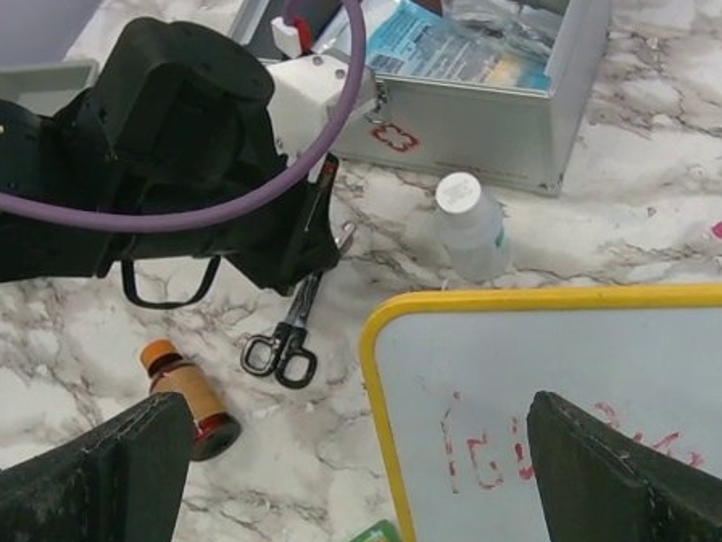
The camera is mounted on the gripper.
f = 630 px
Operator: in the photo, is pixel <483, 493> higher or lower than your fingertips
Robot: Lower
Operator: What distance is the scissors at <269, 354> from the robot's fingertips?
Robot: 36.6cm
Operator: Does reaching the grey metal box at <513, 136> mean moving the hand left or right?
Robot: Right
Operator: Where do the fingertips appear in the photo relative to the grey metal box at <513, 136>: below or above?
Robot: Below
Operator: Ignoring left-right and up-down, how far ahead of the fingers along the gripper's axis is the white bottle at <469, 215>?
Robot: 22.5cm
